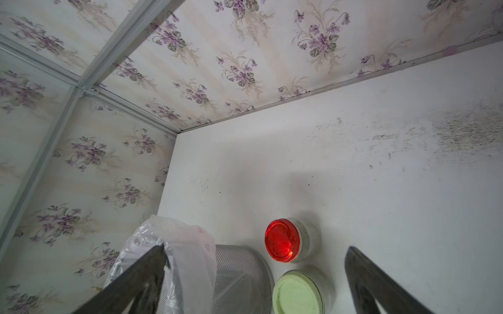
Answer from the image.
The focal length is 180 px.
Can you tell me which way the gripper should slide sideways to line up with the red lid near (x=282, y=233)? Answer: right
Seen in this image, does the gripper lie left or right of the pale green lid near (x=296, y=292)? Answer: left
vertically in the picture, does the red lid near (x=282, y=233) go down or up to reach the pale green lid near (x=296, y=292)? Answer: down
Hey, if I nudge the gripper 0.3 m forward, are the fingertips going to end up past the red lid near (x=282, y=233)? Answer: Yes
